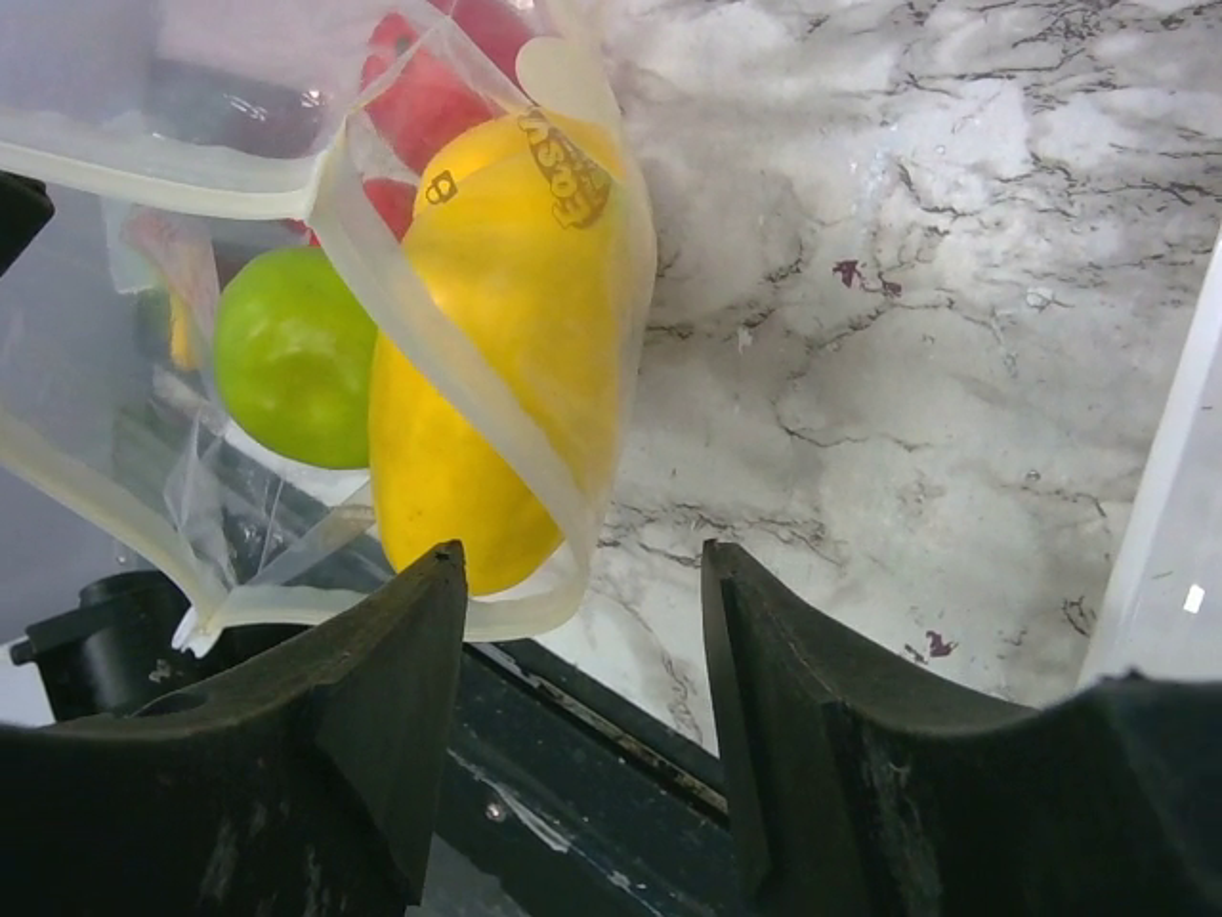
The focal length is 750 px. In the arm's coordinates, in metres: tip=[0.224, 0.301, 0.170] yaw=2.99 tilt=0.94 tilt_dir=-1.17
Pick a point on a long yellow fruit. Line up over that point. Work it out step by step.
Long yellow fruit: pixel (497, 327)
Going straight down, the gripper lands at: (852, 476)
Error right in the image ≈ -0.022 m
Error up in the image ≈ 0.047 m
Image right, in the arm's axes = (cos(yaw), sin(yaw)) = (cos(2.99), sin(2.99)) = (-0.989, 0.151)
Image up, in the arm's axes = (-sin(yaw), cos(yaw)) = (-0.151, -0.989)
Move = error right * image right + error up * image up = -0.022 * (-0.989, 0.151) + 0.047 * (-0.151, -0.989) = (0.015, -0.050) m
New position = tip + move = (0.224, 0.301) + (0.015, -0.050) = (0.239, 0.251) m
Length of the move = sqrt(0.015^2 + (-0.050)^2) = 0.052 m
Lined up to begin with (within 0.02 m)? 0.052 >= 0.02, so no
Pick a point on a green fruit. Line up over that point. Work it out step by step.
Green fruit: pixel (291, 354)
Going straight down, the gripper lands at: (852, 476)
Error right in the image ≈ -0.106 m
Error up in the image ≈ 0.046 m
Image right, in the arm's axes = (cos(yaw), sin(yaw)) = (cos(2.99), sin(2.99)) = (-0.989, 0.151)
Image up, in the arm's axes = (-sin(yaw), cos(yaw)) = (-0.151, -0.989)
Move = error right * image right + error up * image up = -0.106 * (-0.989, 0.151) + 0.046 * (-0.151, -0.989) = (0.098, -0.061) m
New position = tip + move = (0.224, 0.301) + (0.098, -0.061) = (0.322, 0.240) m
Length of the move = sqrt(0.098^2 + (-0.061)^2) = 0.115 m
Lined up to begin with (within 0.02 m)? 0.115 >= 0.02, so no
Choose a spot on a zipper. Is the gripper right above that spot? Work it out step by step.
Zipper: pixel (210, 197)
Going straight down, the gripper lands at: (852, 476)
Error right in the image ≈ -0.032 m
Error up in the image ≈ 0.066 m
Image right, in the arm's axes = (cos(yaw), sin(yaw)) = (cos(2.99), sin(2.99)) = (-0.989, 0.151)
Image up, in the arm's axes = (-sin(yaw), cos(yaw)) = (-0.151, -0.989)
Move = error right * image right + error up * image up = -0.032 * (-0.989, 0.151) + 0.066 * (-0.151, -0.989) = (0.022, -0.070) m
New position = tip + move = (0.224, 0.301) + (0.022, -0.070) = (0.246, 0.231) m
Length of the move = sqrt(0.022^2 + (-0.070)^2) = 0.073 m
Lined up (within 0.02 m)? 0.073 >= 0.02, so no
